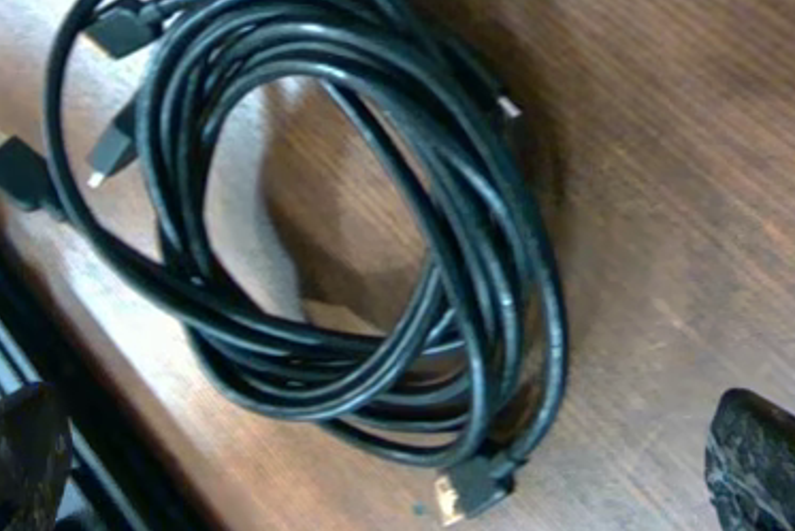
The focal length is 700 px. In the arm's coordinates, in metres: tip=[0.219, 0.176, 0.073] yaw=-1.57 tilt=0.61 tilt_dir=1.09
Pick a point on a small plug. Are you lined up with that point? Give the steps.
Small plug: at (474, 485)
Spot straight below the gripper: (556, 298)
Error right in the picture: about -0.022 m
Error up in the picture: about -0.058 m
Picture right, in the arm's axes = (cos(yaw), sin(yaw)) = (cos(-1.57), sin(-1.57)) = (0.001, -1.000)
Picture up, in the arm's axes = (-sin(yaw), cos(yaw)) = (1.000, 0.001)
Move = error right * picture right + error up * picture up = -0.022 * (0.001, -1.000) + (-0.058) * (1.000, 0.001) = (-0.058, 0.022) m
New position = tip + move = (0.219, 0.176) + (-0.058, 0.022) = (0.161, 0.198) m
Length of the move = sqrt((-0.058)^2 + 0.022^2) = 0.062 m
Lined up (within 0.02 m)? 0.062 >= 0.02, so no
